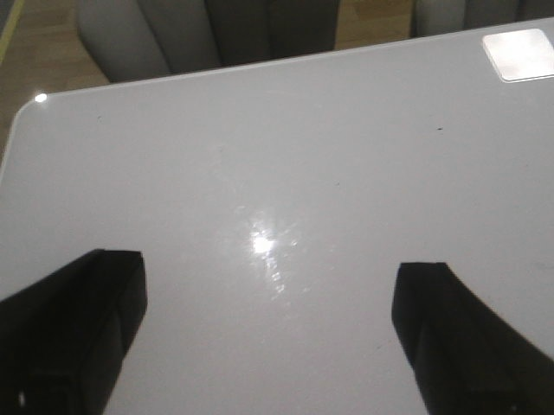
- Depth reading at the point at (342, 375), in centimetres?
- 42.5 cm or so.
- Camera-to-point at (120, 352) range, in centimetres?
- Around 9.0 cm.
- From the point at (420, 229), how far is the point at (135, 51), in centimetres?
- Roughly 59.8 cm in a straight line.
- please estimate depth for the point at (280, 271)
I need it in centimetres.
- Somewhere near 48.8 cm.
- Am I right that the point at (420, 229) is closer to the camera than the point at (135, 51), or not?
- yes
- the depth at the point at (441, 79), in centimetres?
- Around 61.3 cm.
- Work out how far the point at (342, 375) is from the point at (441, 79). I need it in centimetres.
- They're about 42.7 cm apart.
